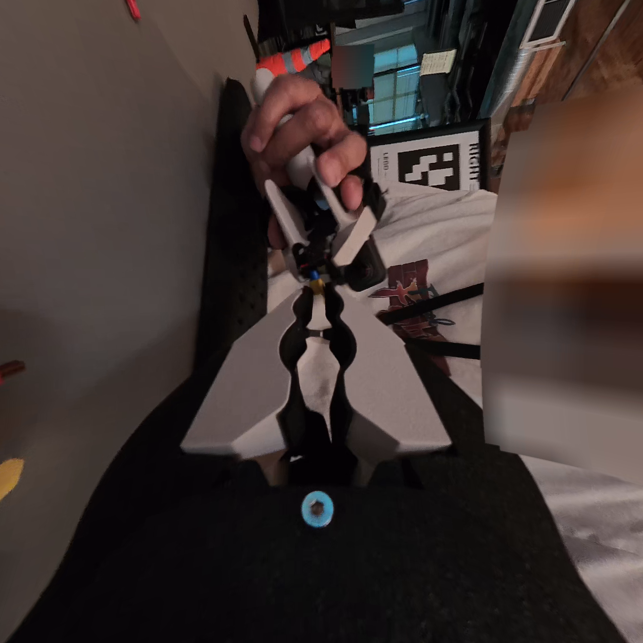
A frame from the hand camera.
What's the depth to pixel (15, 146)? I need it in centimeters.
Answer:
The depth is 11.0 centimeters.
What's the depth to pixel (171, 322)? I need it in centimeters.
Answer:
The depth is 18.6 centimeters.
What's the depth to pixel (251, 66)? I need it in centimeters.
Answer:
The depth is 37.5 centimeters.
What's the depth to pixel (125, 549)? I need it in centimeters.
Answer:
The depth is 4.5 centimeters.
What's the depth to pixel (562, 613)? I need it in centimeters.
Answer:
The depth is 3.9 centimeters.
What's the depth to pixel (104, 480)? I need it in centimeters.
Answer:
The depth is 5.8 centimeters.
